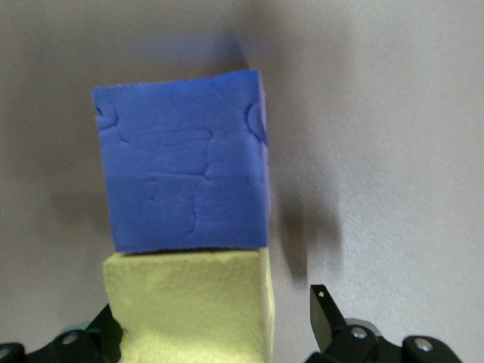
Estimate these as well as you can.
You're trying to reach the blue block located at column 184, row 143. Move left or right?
left
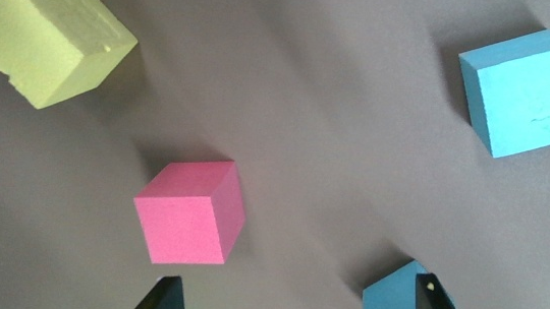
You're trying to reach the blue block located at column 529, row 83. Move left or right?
right
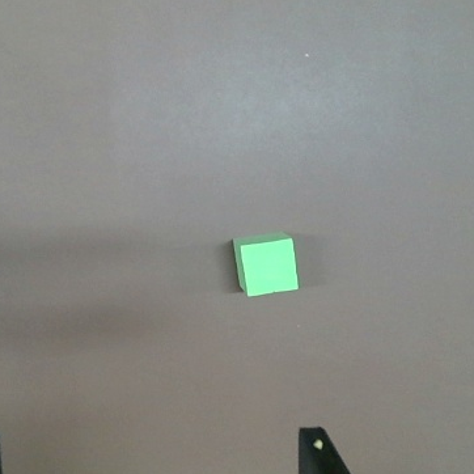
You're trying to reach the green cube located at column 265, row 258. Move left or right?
right
